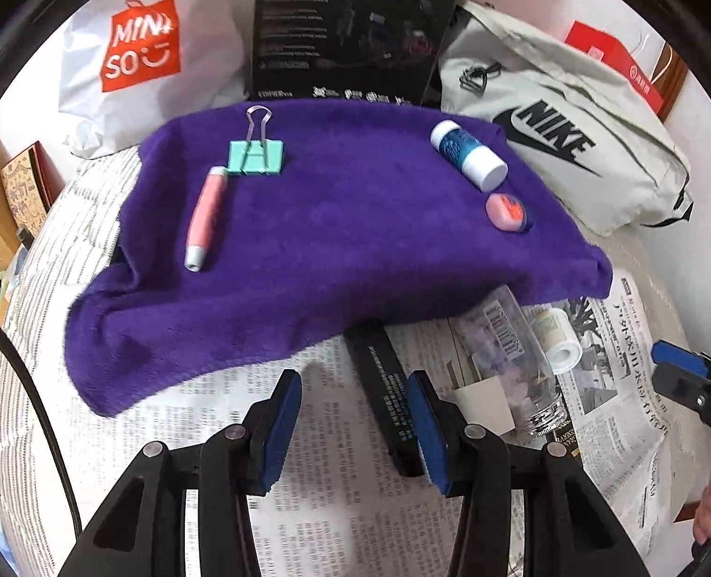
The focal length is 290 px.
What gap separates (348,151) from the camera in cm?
23.1

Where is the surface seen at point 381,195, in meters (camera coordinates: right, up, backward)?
(0.019, 0.070, -0.204)

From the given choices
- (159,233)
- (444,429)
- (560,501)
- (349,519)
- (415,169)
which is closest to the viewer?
(560,501)

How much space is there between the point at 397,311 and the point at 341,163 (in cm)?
14.3

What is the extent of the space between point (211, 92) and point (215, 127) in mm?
81

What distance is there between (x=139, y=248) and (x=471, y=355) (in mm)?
193

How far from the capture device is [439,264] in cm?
17.7

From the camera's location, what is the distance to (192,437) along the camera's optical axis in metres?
0.106

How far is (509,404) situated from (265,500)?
0.412 feet

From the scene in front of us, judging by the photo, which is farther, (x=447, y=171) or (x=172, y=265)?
(x=447, y=171)

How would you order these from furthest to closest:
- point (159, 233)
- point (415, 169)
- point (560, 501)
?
point (415, 169)
point (159, 233)
point (560, 501)

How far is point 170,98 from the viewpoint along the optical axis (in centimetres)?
18.9

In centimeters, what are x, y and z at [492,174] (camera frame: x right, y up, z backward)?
(11.8, 10.1, -21.5)

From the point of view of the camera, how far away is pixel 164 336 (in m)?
0.101

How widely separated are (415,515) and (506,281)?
12.9 cm

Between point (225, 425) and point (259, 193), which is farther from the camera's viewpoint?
point (259, 193)

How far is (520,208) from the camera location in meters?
0.202

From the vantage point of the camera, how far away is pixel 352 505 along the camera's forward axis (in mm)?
102

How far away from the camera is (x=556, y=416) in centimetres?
10.8

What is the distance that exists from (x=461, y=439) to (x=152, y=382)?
137 millimetres

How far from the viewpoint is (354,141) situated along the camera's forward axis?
242 mm

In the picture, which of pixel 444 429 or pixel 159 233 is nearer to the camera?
pixel 444 429

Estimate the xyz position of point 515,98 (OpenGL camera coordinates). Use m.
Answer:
(0.184, 0.225, -0.239)
